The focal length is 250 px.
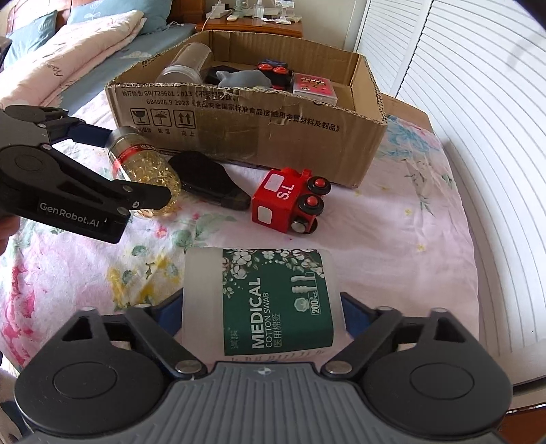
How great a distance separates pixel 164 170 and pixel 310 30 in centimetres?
146.8

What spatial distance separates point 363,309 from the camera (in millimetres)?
103

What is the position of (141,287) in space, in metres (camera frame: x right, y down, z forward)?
(-0.086, 0.037, 0.161)

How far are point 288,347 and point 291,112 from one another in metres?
0.16

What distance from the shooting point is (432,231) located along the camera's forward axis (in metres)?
0.21

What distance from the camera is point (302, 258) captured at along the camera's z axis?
127 mm

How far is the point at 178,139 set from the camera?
0.22 meters

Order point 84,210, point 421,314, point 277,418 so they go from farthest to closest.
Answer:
1. point 421,314
2. point 84,210
3. point 277,418

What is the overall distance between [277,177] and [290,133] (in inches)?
1.49

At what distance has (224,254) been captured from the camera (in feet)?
0.41

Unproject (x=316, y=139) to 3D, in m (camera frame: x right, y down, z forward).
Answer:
(0.042, -0.075, 0.188)

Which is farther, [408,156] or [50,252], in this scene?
[408,156]

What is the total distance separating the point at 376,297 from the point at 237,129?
0.17 m

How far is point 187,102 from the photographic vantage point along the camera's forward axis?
18.1 centimetres

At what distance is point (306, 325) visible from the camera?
109mm

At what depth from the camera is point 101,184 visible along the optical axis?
11.7 centimetres

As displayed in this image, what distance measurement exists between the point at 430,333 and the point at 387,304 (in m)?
0.11

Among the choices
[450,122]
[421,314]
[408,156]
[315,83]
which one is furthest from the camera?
[450,122]

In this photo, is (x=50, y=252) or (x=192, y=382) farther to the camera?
(x=50, y=252)

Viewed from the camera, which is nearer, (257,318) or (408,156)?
(257,318)

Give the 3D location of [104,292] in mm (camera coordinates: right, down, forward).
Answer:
(-116, 42, 155)

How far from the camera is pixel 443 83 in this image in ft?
1.30

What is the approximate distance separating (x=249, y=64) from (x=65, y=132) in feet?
1.04
